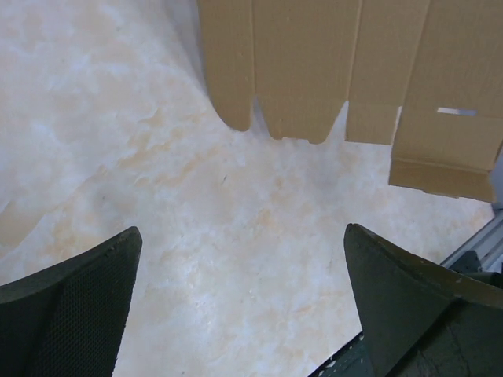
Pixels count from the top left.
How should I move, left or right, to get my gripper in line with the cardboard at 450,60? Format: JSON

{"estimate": "right"}

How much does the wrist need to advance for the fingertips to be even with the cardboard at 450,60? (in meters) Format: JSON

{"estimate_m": 0.165}

